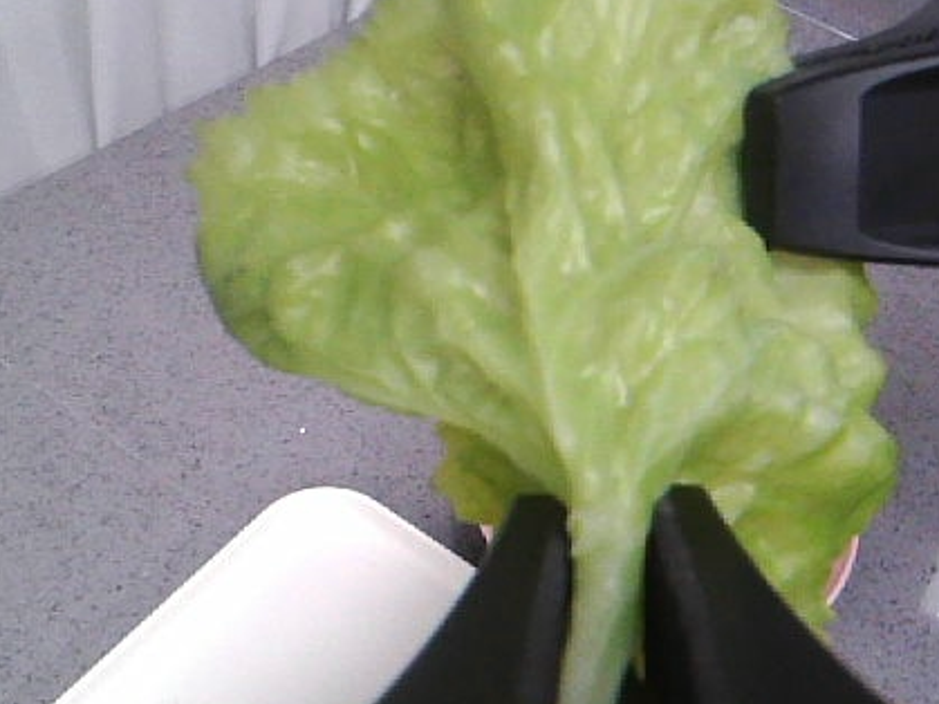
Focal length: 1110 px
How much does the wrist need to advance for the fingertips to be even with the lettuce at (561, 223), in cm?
Roughly 1.5 cm
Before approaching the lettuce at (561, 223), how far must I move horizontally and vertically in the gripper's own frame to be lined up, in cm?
Left 0.4 cm, up 3.4 cm
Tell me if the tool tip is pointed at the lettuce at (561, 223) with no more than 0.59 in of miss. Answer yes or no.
No
